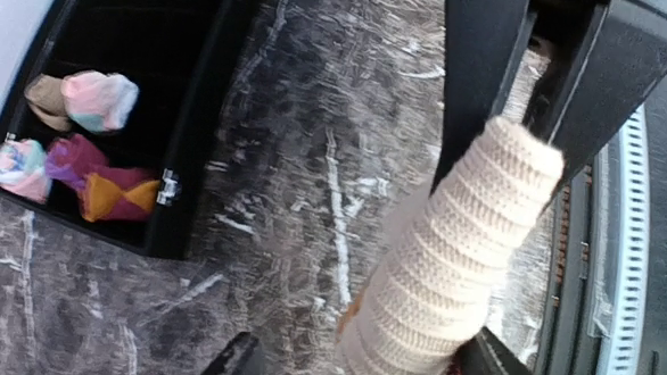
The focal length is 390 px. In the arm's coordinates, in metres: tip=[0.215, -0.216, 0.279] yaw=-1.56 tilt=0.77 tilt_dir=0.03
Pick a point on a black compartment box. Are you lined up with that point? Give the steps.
Black compartment box: at (161, 16)
Spot straight below the gripper: (364, 349)
Error right in the image: about -0.231 m
Error up in the image: about 0.294 m
Image right, in the arm's axes = (cos(yaw), sin(yaw)) = (cos(-1.56), sin(-1.56)) = (0.011, -1.000)
Image up, in the arm's axes = (-sin(yaw), cos(yaw)) = (1.000, 0.011)
Move = error right * image right + error up * image up = -0.231 * (0.011, -1.000) + 0.294 * (1.000, 0.011) = (0.291, 0.234) m
Target = tip + move = (0.215, -0.216) + (0.291, 0.234) = (0.506, 0.018) m
Length of the move = sqrt(0.291^2 + 0.234^2) = 0.373 m
Lined up (within 0.02 m)? 0.373 >= 0.02, so no
